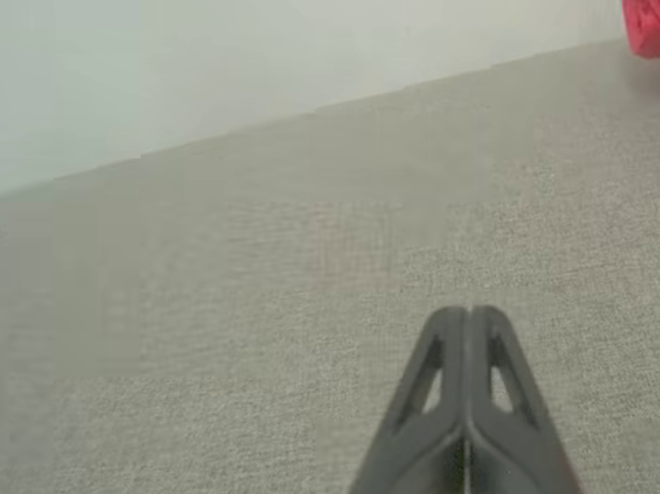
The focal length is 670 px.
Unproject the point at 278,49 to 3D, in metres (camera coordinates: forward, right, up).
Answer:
(0.598, -0.040, 0.167)

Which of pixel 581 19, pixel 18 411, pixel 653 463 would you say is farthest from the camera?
pixel 581 19

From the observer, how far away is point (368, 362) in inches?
8.76

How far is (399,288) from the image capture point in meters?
0.245

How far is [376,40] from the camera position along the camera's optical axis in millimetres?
577

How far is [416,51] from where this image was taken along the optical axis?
57.5 centimetres

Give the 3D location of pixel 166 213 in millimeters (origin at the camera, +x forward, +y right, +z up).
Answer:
(365, -78, 17)

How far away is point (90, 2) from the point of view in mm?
605

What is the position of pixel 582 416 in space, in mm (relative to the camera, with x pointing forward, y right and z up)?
(176, 69, -47)

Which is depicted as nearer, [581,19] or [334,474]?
[334,474]

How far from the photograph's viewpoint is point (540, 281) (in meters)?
0.221

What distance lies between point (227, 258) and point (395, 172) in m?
0.084

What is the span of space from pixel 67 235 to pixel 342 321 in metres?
0.201

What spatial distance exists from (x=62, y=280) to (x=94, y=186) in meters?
0.111

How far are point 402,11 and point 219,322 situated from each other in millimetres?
380

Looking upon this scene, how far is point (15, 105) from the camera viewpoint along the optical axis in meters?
0.673

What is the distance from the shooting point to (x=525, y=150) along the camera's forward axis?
293 millimetres

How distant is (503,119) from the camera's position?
0.328 metres

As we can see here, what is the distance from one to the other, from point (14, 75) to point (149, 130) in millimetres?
117

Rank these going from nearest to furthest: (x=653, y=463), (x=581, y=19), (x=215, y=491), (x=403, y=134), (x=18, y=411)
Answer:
(x=653, y=463), (x=215, y=491), (x=18, y=411), (x=403, y=134), (x=581, y=19)

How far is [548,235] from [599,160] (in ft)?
0.173

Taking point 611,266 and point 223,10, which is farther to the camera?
point 223,10

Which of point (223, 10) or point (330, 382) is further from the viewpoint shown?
point (223, 10)
